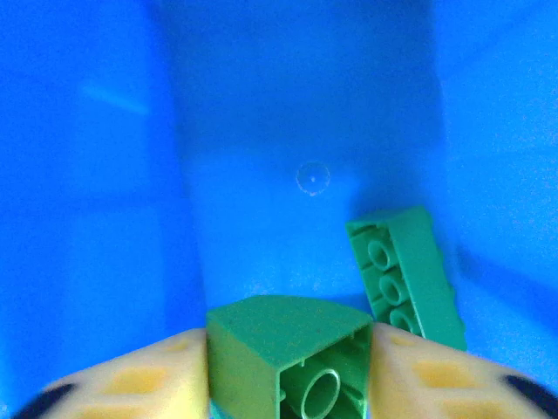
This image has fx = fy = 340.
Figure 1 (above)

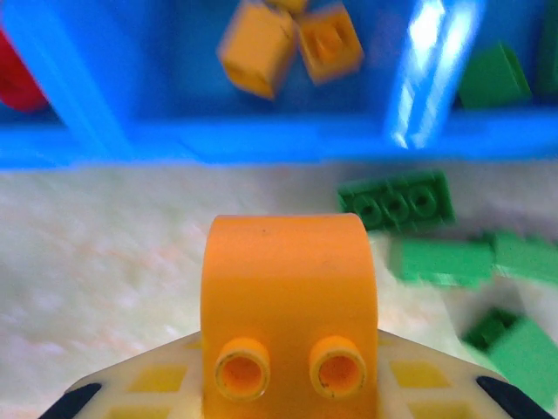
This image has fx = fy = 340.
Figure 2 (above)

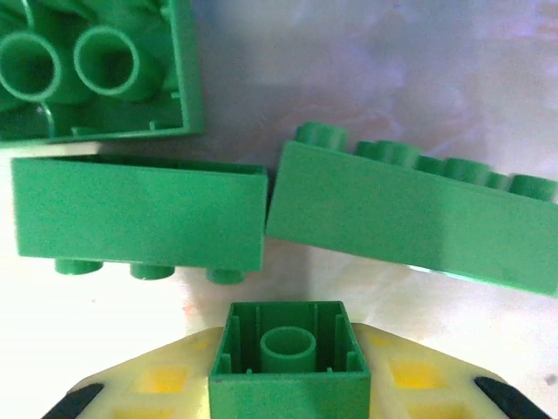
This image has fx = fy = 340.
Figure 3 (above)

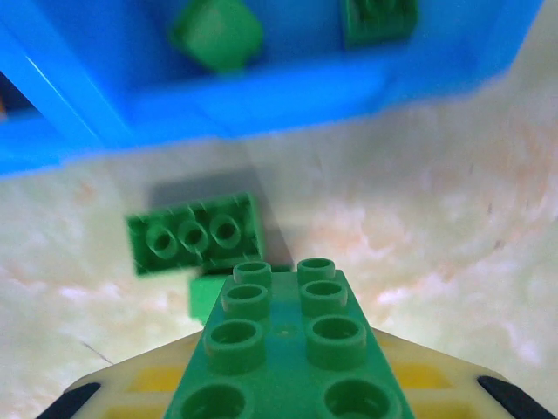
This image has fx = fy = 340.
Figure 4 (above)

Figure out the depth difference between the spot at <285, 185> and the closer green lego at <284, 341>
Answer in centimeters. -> 11.7 cm.
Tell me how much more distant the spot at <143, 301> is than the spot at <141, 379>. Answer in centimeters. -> 12.4 cm.
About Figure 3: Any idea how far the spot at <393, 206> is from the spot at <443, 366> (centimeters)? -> 3.3 cm.
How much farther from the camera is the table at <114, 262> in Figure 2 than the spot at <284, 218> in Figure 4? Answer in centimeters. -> 4.4 cm.
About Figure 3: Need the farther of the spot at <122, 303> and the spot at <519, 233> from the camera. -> The spot at <122, 303>.
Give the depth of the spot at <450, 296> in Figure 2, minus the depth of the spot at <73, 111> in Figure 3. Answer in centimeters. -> 13.0 cm.
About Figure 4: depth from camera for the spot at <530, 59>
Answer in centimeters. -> 17.1 cm.
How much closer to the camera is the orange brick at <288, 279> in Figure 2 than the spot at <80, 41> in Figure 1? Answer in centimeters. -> 4.3 cm.
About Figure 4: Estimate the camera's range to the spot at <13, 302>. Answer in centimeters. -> 19.4 cm.
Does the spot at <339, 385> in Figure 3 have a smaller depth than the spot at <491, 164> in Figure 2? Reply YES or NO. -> YES.
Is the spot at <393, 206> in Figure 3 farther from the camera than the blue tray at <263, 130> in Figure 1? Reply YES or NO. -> NO.
